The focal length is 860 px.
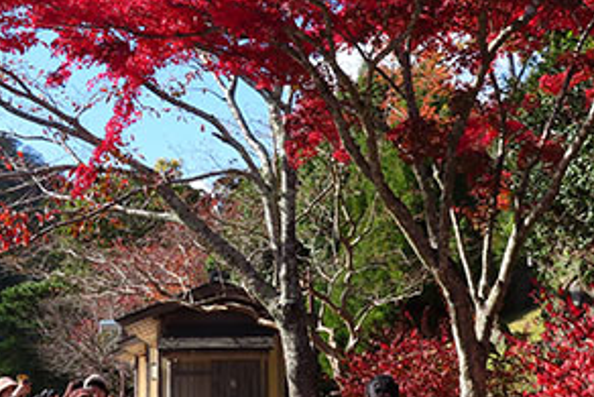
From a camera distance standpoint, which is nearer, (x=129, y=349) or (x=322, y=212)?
(x=322, y=212)

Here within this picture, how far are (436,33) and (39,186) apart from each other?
5.47 m

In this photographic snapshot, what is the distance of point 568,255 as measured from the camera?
12.3m

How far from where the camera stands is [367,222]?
691 inches

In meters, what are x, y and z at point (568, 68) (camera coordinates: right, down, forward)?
(2.38, -1.16, 8.10)

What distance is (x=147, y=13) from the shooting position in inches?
292

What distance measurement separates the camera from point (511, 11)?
7.83 metres

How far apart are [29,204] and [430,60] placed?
17.9 feet

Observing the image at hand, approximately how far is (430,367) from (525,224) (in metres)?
4.50

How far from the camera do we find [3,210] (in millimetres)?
10055

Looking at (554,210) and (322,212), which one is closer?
(554,210)

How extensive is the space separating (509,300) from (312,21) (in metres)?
16.8

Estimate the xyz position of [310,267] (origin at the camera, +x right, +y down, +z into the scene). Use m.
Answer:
(0.24, 1.41, 17.82)

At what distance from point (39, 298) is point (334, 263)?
2228cm

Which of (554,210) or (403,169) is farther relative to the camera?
(403,169)

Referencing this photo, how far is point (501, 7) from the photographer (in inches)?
306

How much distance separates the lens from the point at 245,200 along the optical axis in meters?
20.6

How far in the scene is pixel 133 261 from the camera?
19.6 metres

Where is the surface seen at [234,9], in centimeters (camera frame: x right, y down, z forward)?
(-51, -153, 698)

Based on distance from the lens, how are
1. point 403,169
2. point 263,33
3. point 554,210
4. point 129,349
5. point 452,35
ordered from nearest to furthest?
point 263,33 → point 452,35 → point 554,210 → point 403,169 → point 129,349

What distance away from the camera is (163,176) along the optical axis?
10.4m

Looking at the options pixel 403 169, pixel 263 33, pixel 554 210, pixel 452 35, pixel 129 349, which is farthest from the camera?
pixel 129 349

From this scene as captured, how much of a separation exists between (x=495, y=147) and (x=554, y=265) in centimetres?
263
